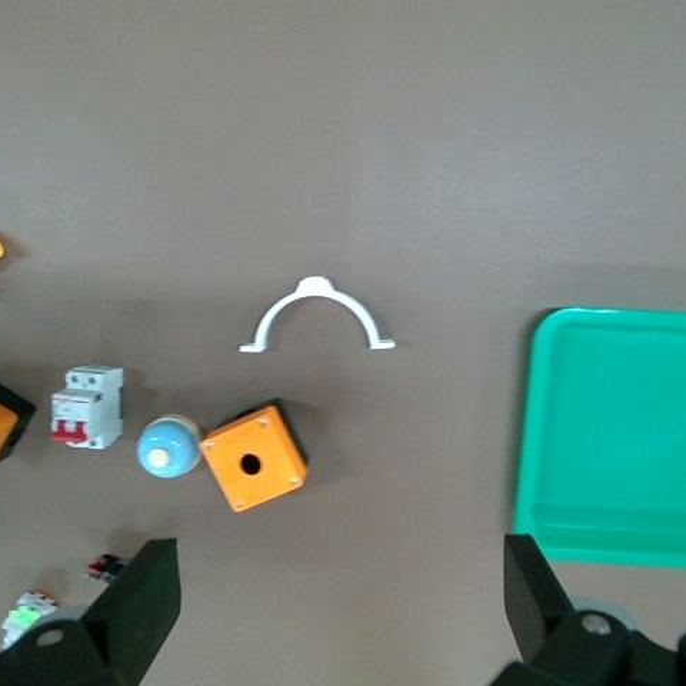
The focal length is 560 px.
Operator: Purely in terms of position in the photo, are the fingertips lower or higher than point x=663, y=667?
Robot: higher
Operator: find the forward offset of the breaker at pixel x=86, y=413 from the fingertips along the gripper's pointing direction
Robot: ~35.2 centimetres
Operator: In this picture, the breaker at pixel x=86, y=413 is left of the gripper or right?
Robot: left
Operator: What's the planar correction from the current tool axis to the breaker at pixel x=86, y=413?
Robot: left 26.0 centimetres, down 4.5 centimetres
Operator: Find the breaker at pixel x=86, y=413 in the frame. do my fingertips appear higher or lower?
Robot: lower
